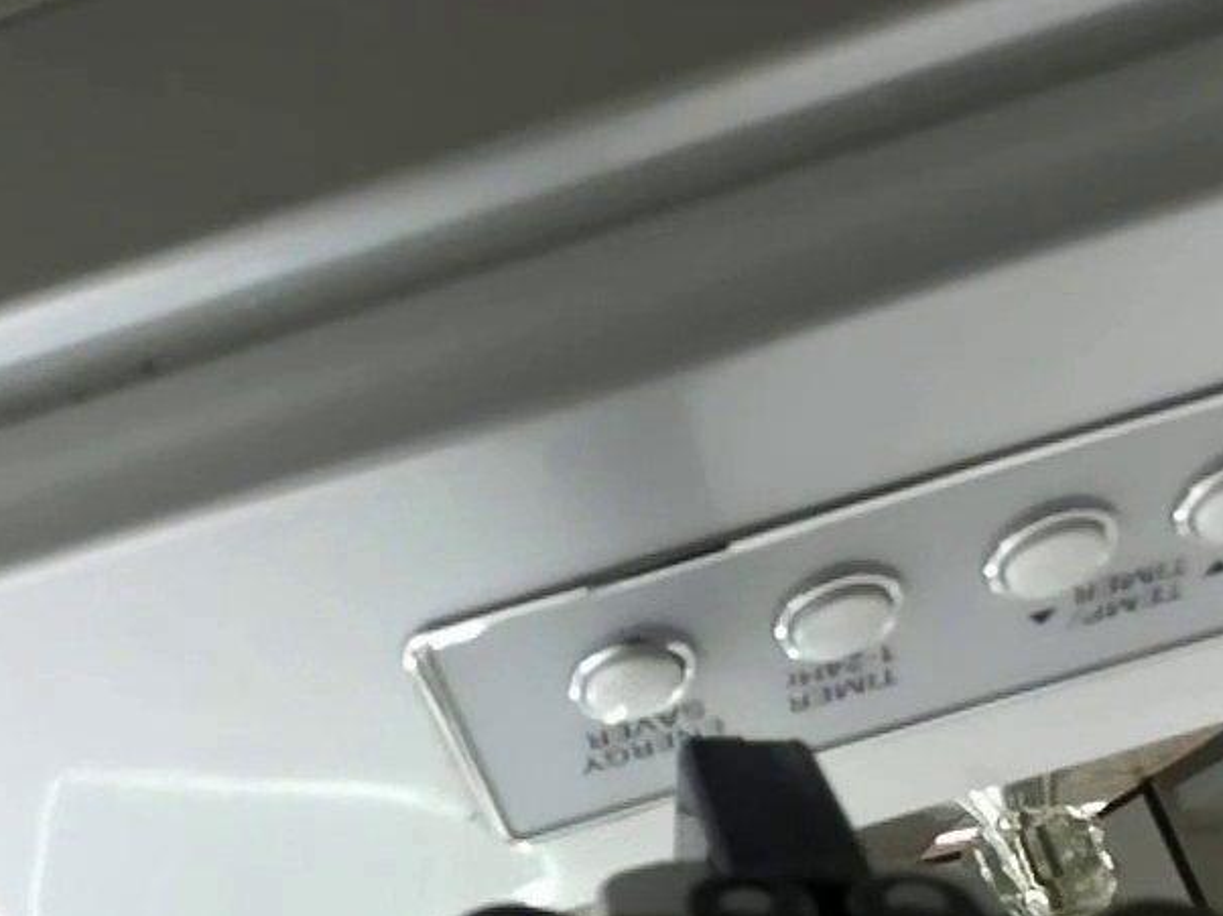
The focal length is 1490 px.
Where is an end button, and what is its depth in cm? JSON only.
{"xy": [632, 681], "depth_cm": 17.9}
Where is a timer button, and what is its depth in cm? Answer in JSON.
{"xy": [840, 618], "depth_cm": 17.5}
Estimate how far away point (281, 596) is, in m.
0.160
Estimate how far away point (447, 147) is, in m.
0.135
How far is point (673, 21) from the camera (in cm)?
13.4
